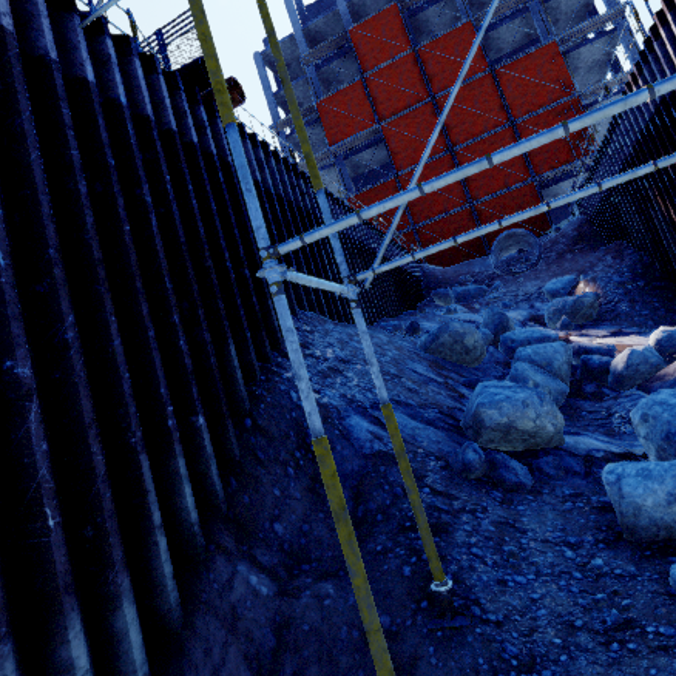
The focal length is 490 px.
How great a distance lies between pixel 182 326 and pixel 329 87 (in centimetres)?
4184

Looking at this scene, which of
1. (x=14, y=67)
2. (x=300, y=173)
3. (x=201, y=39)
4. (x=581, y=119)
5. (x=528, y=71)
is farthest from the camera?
(x=528, y=71)

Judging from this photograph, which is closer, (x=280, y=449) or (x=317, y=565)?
(x=317, y=565)

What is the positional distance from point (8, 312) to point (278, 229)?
625cm

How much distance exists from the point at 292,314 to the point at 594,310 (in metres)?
10.1

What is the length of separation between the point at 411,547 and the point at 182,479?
89.6 inches

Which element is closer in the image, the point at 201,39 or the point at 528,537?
the point at 201,39

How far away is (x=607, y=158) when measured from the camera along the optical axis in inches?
655

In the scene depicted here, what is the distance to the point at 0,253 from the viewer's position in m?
3.64

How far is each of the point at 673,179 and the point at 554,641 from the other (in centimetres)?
1217

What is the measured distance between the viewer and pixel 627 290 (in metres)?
15.4

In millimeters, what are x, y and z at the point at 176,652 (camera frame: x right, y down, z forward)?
(-1356, 2601, 4148)

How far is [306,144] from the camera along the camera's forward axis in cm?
438

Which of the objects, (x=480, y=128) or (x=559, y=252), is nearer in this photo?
(x=559, y=252)

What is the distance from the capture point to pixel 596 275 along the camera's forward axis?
54.4 ft

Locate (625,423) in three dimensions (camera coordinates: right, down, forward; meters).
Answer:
(4.31, 1.27, 7.88)

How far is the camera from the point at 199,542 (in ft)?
15.7

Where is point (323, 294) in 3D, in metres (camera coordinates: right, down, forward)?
(-0.35, -0.98, 10.66)

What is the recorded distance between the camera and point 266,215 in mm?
8940

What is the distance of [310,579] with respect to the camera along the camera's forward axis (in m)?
4.77

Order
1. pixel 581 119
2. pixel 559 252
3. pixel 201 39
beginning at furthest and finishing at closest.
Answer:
pixel 559 252 > pixel 201 39 > pixel 581 119

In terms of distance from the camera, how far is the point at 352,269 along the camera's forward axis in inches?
535

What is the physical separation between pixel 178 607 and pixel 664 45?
513 inches
